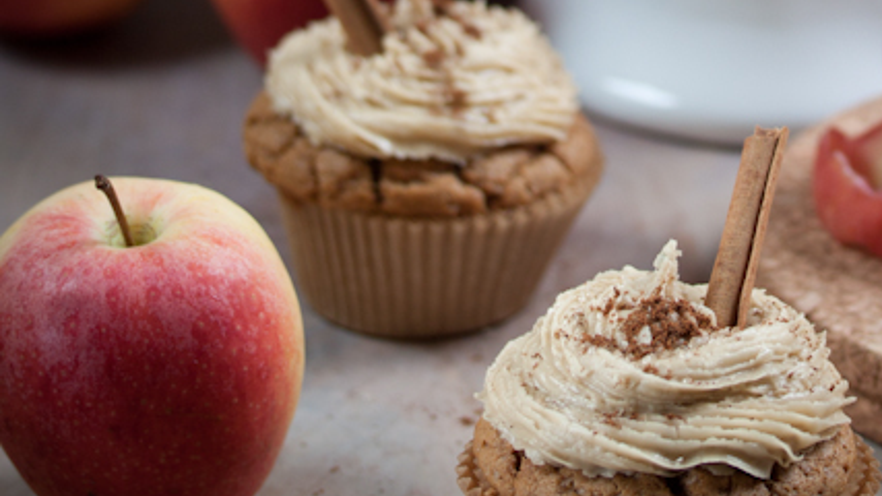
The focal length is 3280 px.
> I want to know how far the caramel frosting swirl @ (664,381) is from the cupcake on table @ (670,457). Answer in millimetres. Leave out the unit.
13
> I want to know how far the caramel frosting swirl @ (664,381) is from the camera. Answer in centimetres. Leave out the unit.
57.1
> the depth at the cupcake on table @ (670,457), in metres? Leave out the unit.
0.570
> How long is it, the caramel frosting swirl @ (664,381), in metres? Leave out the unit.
0.063
